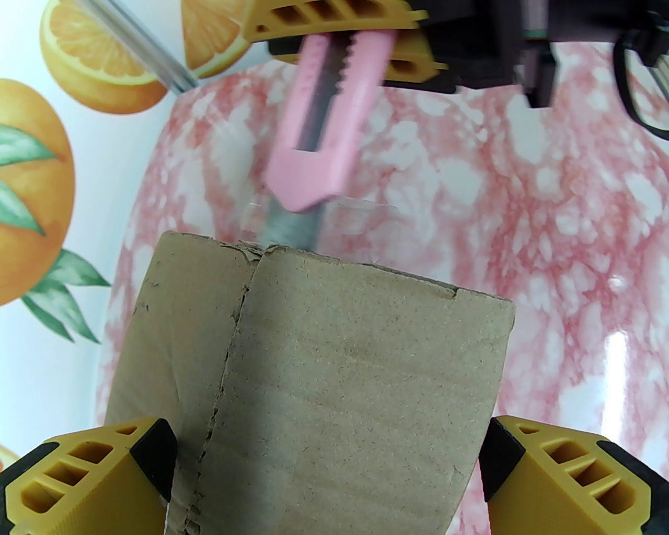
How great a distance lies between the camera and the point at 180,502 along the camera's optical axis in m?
0.082

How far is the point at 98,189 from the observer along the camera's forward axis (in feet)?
1.284

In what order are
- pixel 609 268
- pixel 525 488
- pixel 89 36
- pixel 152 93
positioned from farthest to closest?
pixel 152 93 > pixel 89 36 > pixel 609 268 > pixel 525 488

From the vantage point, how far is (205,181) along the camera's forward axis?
0.380m

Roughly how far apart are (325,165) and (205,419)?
7.6cm

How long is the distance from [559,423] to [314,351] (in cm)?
21.1

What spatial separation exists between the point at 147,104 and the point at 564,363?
615mm

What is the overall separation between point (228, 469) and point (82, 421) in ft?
1.384

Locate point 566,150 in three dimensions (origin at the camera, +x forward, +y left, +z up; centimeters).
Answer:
(23.9, -21.3, 10.5)

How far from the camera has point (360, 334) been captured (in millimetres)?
82

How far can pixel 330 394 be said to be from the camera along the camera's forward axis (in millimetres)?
80

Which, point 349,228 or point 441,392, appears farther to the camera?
point 349,228

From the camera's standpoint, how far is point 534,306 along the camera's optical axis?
0.714ft

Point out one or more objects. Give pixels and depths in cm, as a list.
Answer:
- pink utility knife (323, 156): 8.8 cm
- blade (293, 229): 9.6 cm
- small cardboard box (340, 365): 8.1 cm

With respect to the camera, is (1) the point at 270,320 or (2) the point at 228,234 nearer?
(1) the point at 270,320

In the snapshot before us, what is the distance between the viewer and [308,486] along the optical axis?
7.5 centimetres

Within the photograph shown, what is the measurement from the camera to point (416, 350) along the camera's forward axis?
7.7 cm

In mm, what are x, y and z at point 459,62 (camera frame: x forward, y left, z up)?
(85, -40, 61)
